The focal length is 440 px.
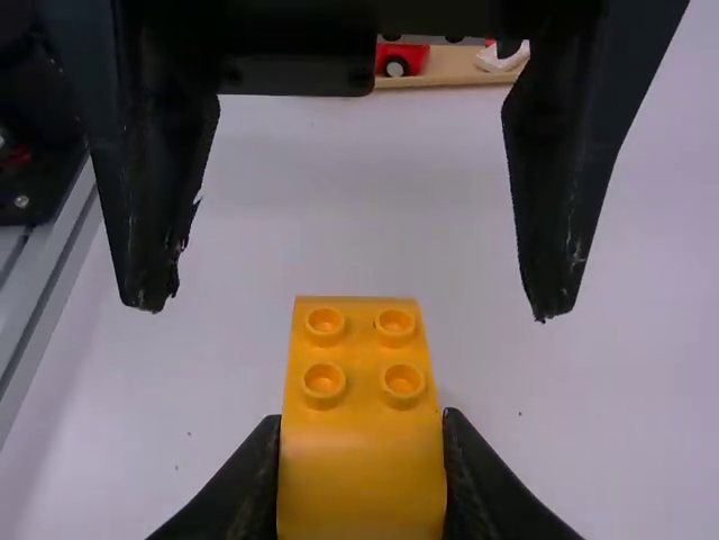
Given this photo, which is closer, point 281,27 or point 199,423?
point 281,27

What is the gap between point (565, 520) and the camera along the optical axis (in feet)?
0.783

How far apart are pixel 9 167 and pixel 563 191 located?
1.355ft

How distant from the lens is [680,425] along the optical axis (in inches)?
10.28

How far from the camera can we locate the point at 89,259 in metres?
0.355

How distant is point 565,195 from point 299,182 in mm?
314

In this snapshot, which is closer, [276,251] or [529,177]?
[529,177]

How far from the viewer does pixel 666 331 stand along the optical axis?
293mm

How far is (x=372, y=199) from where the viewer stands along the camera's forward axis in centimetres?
37.0

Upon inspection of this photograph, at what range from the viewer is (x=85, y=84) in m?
0.083

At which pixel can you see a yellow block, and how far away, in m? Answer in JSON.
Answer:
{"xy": [362, 478], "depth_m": 0.081}

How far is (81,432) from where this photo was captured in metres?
0.280

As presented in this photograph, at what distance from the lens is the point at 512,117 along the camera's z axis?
13.2 centimetres

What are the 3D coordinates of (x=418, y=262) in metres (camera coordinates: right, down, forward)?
(0.043, -0.009, 0.334)

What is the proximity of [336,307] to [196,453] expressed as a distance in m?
0.215

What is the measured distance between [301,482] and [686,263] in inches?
13.73

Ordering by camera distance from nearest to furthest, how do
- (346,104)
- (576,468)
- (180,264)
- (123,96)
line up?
(123,96)
(576,468)
(180,264)
(346,104)

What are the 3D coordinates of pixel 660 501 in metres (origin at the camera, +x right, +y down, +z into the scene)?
(0.165, 0.125, 0.241)
